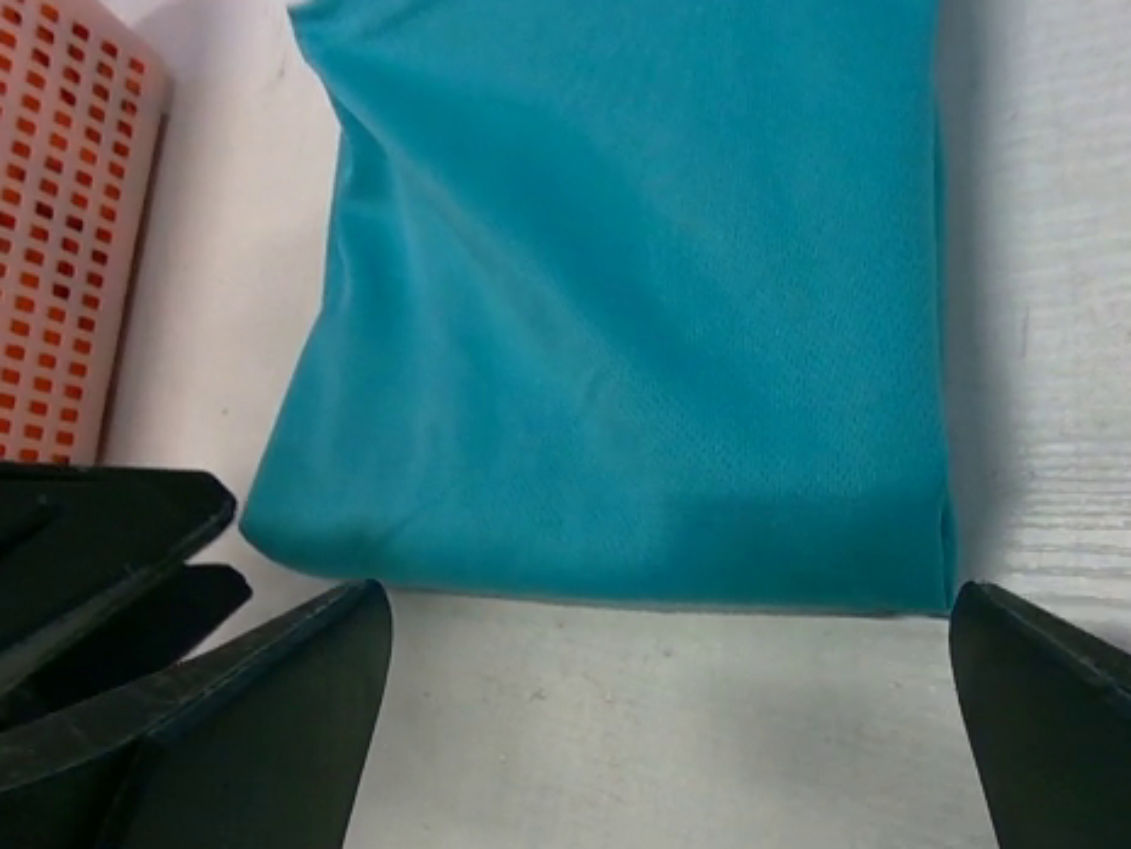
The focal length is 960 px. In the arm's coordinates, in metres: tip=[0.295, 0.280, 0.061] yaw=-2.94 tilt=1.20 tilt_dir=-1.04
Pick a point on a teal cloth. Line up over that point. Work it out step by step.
Teal cloth: at (623, 349)
Where the gripper would land: (809, 606)
Error right in the image: about -0.036 m
Error up in the image: about 0.055 m
Image right, in the arm's axes = (cos(yaw), sin(yaw)) = (cos(-2.94), sin(-2.94)) = (-0.980, -0.200)
Image up, in the arm's axes = (-sin(yaw), cos(yaw)) = (0.200, -0.980)
Move = error right * image right + error up * image up = -0.036 * (-0.980, -0.200) + 0.055 * (0.200, -0.980) = (0.046, -0.047) m
New position = tip + move = (0.295, 0.280) + (0.046, -0.047) = (0.341, 0.233) m
Distance to move = sqrt(0.046^2 + (-0.047)^2) = 0.066 m
Lined up before the move (within 0.02 m)? 0.066 >= 0.02, so no
